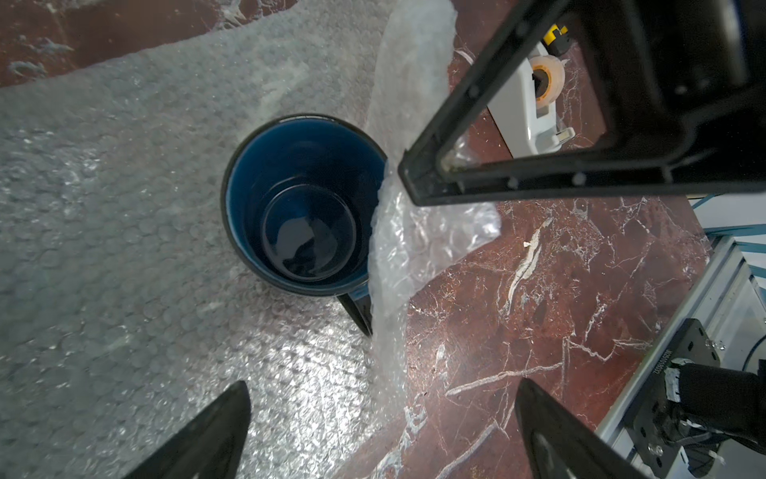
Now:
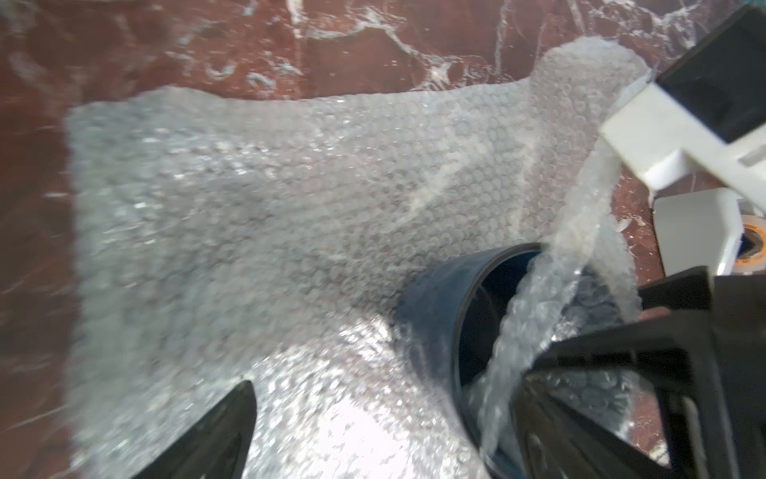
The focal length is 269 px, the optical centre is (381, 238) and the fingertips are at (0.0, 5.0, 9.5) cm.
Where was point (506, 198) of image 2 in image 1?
[333, 109]
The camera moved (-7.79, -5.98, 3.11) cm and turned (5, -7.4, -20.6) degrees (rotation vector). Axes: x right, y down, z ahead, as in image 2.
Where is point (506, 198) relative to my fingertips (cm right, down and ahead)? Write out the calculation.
Match in image 1: (333, 109)
Lens distortion: small
Without the rotation = (333, 109) rotated by (-5, 7.4, 20.6) degrees = (411, 135)
Parallax in x = 411 - 506 = -95 px
Pixels from centre = 411 - 381 = 30 px
Depth = (focal length · move right - pixels from centre · move ahead) / parallax = (269 · (-7.79) - 30 · 3.11) / (-95) = (-2095.51 - 93.3) / (-95) = -2188.81 / (-95) = 23.0 cm
Right of the camera ≈ 10.7 cm
Down from the camera ≈ -3.2 cm
From the fingertips = (right, down, depth) - fingertips = (10.7, -3.2, 23.0) - (0.0, 5.0, 9.5) = (10.7, -8.2, 13.5) cm
Would the fingertips close on that exact spot? no
